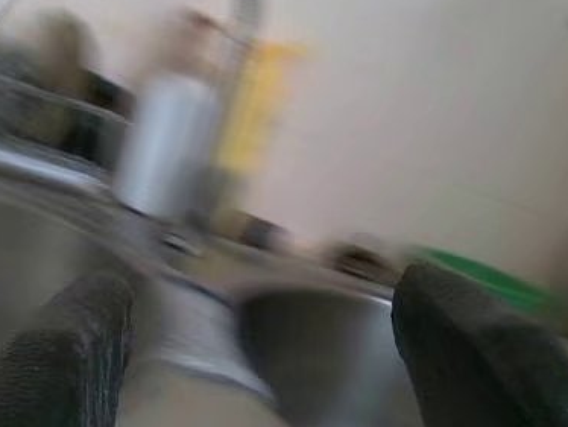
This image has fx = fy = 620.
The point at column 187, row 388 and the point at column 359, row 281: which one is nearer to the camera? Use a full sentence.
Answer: Of the two, the point at column 187, row 388 and the point at column 359, row 281, the one nearest the camera is the point at column 187, row 388.
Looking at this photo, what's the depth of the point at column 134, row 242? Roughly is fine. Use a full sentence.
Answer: Relative to the camera, the point at column 134, row 242 sits at a depth of 18 inches.
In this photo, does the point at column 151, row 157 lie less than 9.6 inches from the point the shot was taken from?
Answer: no
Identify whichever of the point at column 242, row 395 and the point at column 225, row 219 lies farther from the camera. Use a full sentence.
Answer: Between the point at column 242, row 395 and the point at column 225, row 219, the more distant from the lens is the point at column 225, row 219.
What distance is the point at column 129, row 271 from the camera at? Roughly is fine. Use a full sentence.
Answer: The camera's distance to the point at column 129, row 271 comes out to 17 inches.
